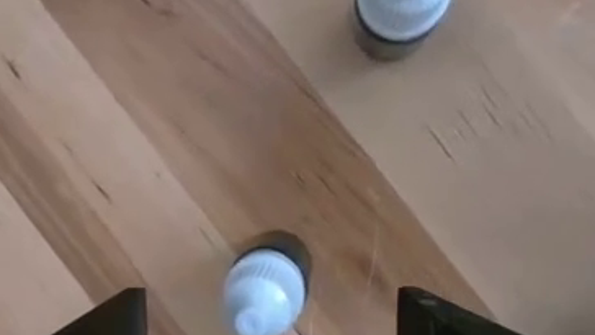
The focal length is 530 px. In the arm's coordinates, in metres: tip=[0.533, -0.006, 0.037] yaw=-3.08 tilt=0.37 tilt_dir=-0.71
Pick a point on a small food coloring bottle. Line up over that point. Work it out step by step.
Small food coloring bottle: at (265, 290)
Going straight down, the gripper lands at: (277, 307)
Gap right in the picture ≈ -0.002 m
Gap up in the picture ≈ 0.004 m
Picture right, in the arm's axes = (cos(yaw), sin(yaw)) = (cos(-3.08), sin(-3.08)) = (-0.998, -0.062)
Picture up, in the arm's axes = (-sin(yaw), cos(yaw)) = (0.062, -0.998)
Move = gap right × picture right + gap up × picture up = -0.002 × (-0.998, -0.062) + 0.004 × (0.062, -0.998) = (0.002, -0.004) m
Target = tip + move = (0.533, -0.006) + (0.002, -0.004) = (0.535, -0.010) m
Distance to move = √(0.002² + (-0.004)²) = 0.004 m
Already lined up (within 0.02 m)? 0.004 < 0.02, so yes
